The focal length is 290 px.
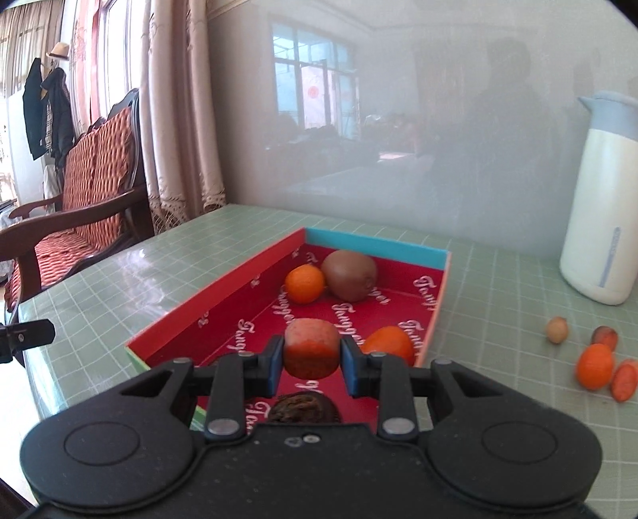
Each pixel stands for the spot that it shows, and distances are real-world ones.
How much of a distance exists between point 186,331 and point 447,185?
440 mm

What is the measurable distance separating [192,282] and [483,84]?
0.516 meters

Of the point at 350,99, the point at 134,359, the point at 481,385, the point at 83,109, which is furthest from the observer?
the point at 83,109

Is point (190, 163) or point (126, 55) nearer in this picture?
point (190, 163)

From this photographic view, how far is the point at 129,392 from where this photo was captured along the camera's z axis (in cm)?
6.7

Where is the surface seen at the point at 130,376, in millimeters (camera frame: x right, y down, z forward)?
(-160, 92, 217)

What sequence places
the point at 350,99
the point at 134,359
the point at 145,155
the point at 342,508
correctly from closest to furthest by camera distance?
1. the point at 342,508
2. the point at 134,359
3. the point at 350,99
4. the point at 145,155

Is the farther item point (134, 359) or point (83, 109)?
point (83, 109)

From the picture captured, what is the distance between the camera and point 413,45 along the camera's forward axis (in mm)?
366

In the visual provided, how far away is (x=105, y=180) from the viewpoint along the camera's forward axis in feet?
2.808

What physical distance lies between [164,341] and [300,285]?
0.454ft

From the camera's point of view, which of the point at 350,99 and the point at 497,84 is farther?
the point at 350,99

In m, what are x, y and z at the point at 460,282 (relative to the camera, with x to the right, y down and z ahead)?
(0.178, 0.013, 0.324)

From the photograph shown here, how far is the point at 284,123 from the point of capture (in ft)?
1.893

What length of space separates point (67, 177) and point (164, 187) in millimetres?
1606

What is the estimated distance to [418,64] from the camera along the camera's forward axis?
1.243 ft

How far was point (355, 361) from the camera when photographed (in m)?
0.101

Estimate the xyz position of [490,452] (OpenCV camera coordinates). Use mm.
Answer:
(35, 36, 43)

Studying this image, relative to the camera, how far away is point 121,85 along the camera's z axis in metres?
1.126

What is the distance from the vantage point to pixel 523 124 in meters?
0.324

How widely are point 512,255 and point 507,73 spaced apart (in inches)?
11.22

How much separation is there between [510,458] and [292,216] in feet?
1.819

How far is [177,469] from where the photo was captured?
0.134 feet
